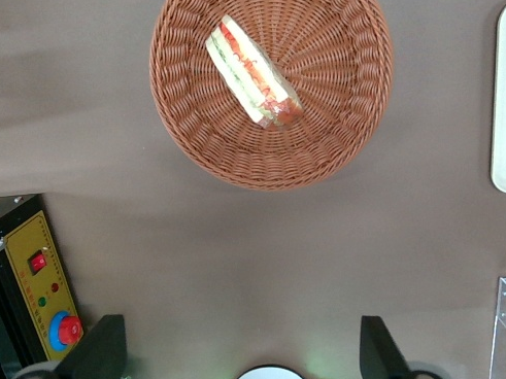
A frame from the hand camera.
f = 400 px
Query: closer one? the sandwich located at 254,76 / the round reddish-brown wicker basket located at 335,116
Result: sandwich
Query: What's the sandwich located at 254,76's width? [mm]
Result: 53
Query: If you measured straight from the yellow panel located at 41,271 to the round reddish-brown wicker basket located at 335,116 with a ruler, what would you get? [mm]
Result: 474
